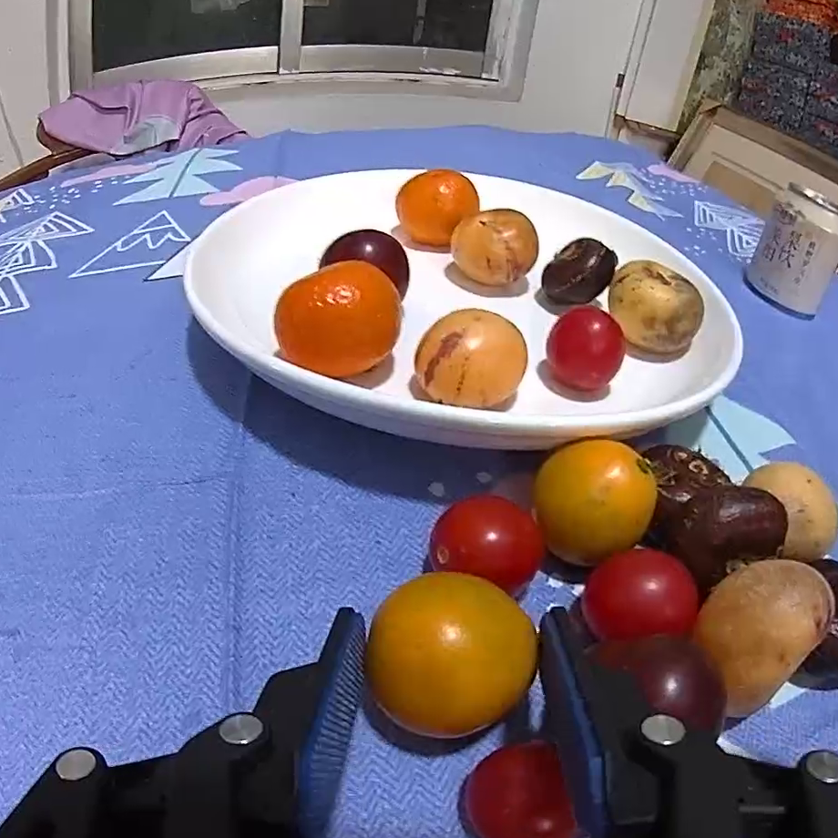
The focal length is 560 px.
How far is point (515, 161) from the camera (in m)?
0.479
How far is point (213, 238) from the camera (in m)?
0.227
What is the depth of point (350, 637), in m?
0.111
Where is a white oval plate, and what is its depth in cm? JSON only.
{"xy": [273, 237], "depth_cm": 26.3}
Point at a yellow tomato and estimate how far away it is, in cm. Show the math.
Location: (450, 644)
Endpoints: (389, 596), (507, 714)
Size in pixels = sqrt((507 - 389)**2 + (714 - 596)**2) = 167 px
True size ~ 3.6 cm
Depth = focal length * true size / size in pixels = 560 * 3.6 / 167 = 12.1 cm
